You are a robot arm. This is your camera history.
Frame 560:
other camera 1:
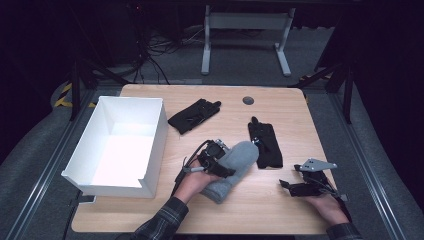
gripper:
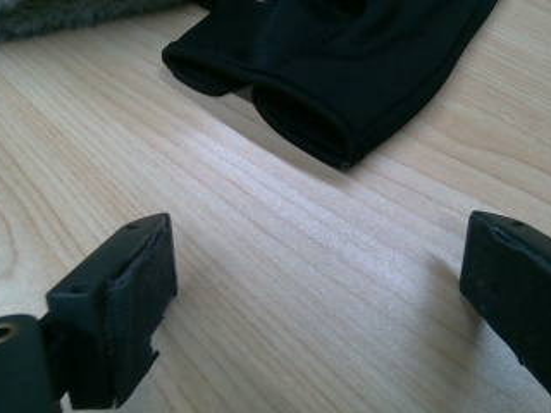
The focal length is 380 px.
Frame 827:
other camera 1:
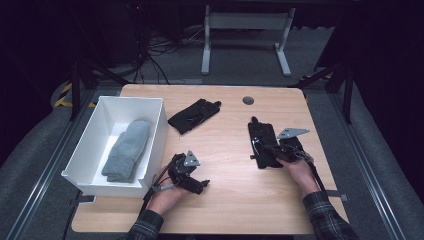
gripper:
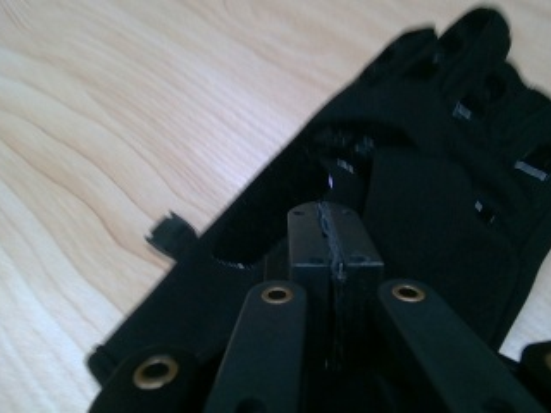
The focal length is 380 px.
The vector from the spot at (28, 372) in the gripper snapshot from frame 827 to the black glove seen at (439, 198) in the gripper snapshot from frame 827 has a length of 0.139 meters.
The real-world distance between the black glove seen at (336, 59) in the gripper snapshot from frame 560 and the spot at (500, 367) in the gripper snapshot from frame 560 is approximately 0.100 meters.
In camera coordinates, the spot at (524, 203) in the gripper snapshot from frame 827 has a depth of 0.124 meters.
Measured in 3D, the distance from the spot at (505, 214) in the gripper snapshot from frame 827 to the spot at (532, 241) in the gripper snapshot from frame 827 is 0.012 meters.
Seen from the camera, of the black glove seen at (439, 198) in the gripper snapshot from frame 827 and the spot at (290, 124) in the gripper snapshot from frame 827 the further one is the spot at (290, 124) in the gripper snapshot from frame 827.
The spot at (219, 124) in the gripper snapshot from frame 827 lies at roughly 0.161 meters from the camera.
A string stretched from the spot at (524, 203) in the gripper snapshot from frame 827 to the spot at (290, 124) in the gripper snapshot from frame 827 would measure 0.092 meters.
